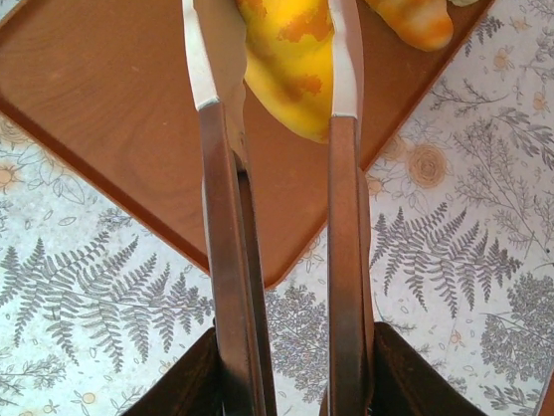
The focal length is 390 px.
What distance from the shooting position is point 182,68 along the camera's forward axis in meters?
0.300

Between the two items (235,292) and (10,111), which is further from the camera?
(10,111)

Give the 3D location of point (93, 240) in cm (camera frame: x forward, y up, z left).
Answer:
(28.9, -2.4, 13.5)

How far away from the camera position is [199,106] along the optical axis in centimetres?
9.6

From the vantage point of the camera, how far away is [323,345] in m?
0.321

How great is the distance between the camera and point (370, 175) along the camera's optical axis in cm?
33.3

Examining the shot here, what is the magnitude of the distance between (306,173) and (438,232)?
133 mm

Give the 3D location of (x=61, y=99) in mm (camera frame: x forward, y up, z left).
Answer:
(284, 79, 156)

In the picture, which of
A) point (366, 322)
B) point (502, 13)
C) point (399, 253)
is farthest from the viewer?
point (502, 13)

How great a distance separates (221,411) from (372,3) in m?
0.335

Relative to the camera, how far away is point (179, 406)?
5.8 centimetres

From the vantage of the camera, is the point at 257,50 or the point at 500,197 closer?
the point at 257,50

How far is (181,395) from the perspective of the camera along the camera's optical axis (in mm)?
61

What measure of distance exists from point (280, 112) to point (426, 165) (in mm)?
232

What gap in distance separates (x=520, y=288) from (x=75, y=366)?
15.37 inches

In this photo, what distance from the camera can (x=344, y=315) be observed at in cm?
7.9

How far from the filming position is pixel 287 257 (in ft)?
1.026

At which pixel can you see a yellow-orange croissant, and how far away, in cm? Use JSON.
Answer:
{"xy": [287, 51], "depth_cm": 13.4}
